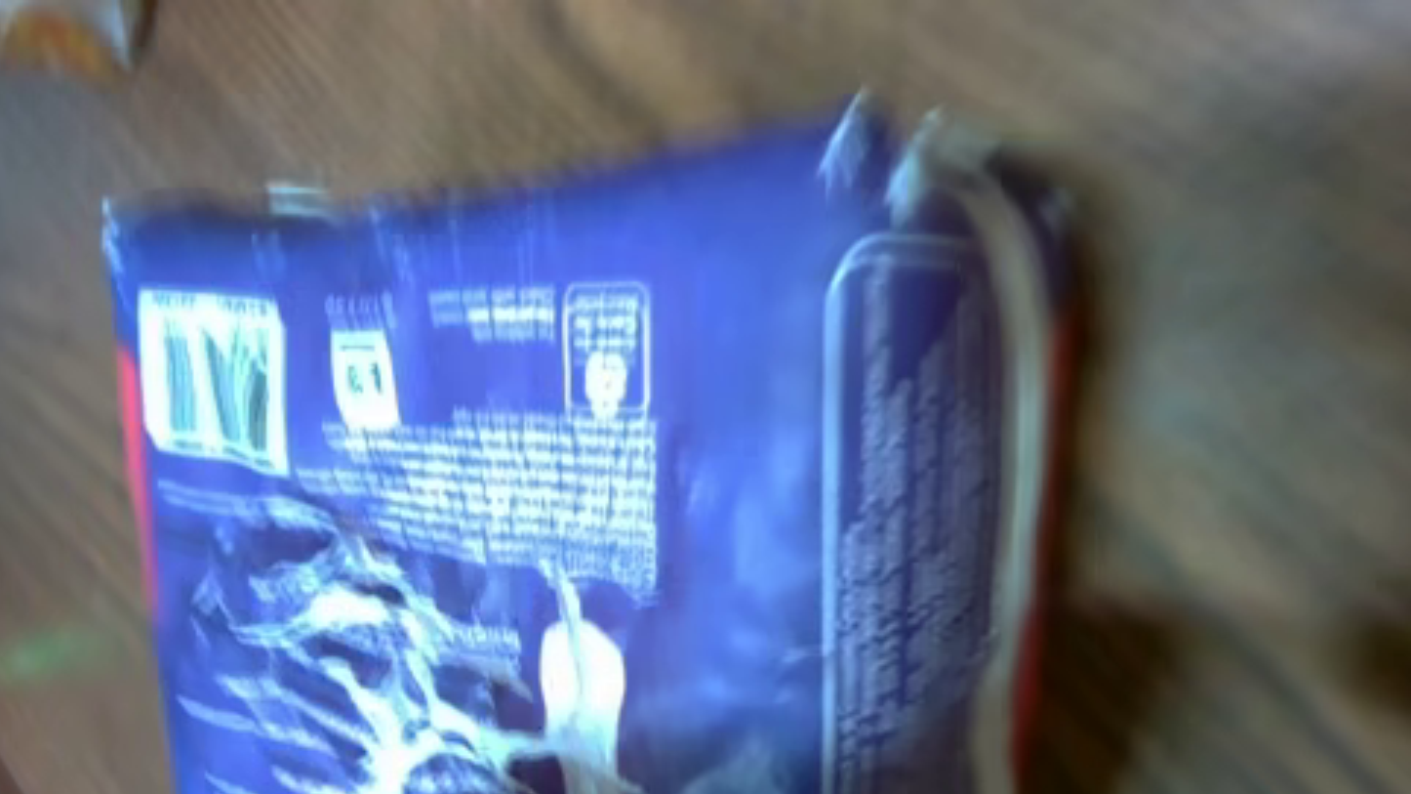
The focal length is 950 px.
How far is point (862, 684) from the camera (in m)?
0.087
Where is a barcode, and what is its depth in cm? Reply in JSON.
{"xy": [212, 355], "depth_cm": 11.5}
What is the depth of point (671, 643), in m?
0.090
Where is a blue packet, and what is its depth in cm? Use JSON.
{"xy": [589, 438], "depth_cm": 9.0}
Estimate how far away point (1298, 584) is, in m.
0.113
